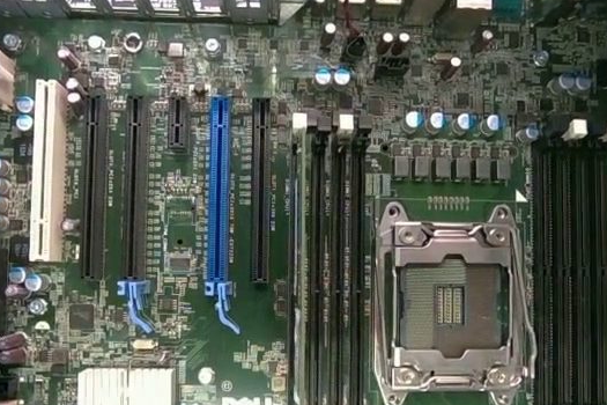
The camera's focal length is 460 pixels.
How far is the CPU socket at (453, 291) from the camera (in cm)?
22.7
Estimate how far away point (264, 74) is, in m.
0.231
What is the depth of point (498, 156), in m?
0.232
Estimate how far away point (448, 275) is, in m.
0.227
